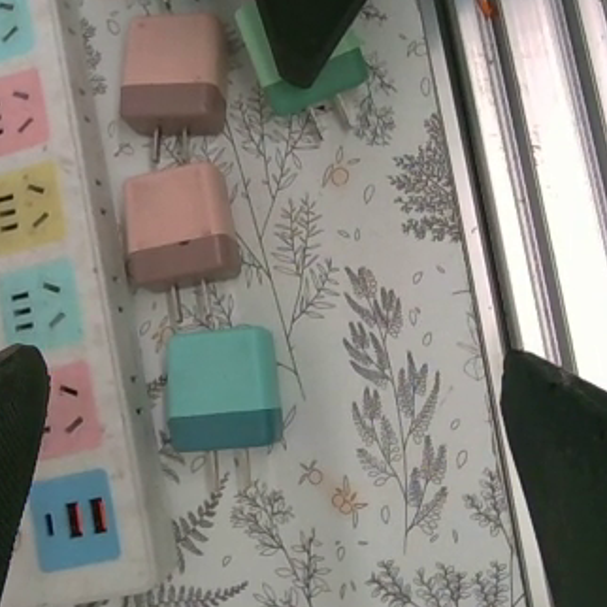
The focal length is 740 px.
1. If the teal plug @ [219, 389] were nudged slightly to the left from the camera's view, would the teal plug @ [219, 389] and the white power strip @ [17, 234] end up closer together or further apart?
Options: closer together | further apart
closer together
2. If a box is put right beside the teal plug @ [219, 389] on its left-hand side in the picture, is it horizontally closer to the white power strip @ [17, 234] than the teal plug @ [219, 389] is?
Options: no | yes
yes
